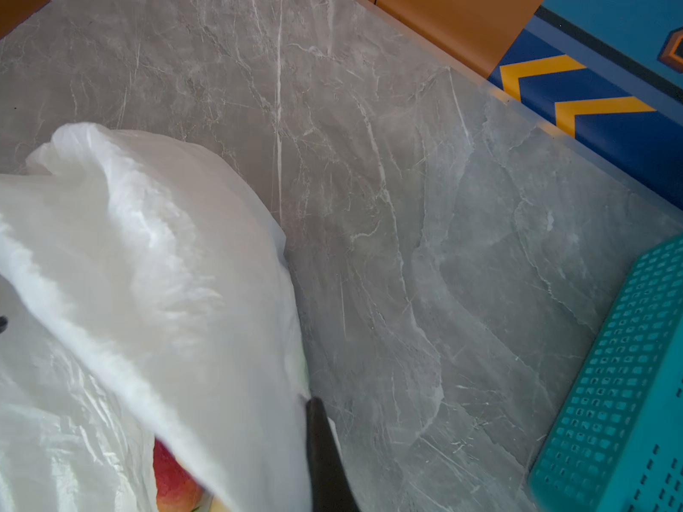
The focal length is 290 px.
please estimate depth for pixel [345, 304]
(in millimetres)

325 millimetres

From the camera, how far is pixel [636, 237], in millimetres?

381 millimetres

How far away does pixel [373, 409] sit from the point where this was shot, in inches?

12.0 inches

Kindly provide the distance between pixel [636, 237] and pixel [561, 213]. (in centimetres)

8.6 centimetres

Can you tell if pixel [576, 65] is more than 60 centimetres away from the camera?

no

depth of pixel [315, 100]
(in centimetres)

37.9 centimetres

